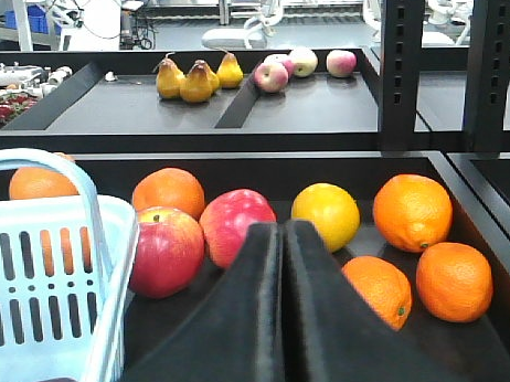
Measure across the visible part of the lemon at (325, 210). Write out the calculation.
Physical size: about 7.9 cm
Endpoints: (304, 190), (353, 235)
Apparent size = sqrt((353 - 304)^2 + (235 - 190)^2) = 67 px
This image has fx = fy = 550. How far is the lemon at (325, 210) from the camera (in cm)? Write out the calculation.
Depth = focal length * physical size / apparent size = 550 * 7.9 / 67 = 64.9 cm
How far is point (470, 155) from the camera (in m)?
0.790
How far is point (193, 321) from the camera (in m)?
0.079
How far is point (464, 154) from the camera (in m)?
0.795
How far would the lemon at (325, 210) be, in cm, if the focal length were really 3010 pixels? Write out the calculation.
Depth = focal length * physical size / apparent size = 3010 * 7.9 / 67 = 354.9 cm
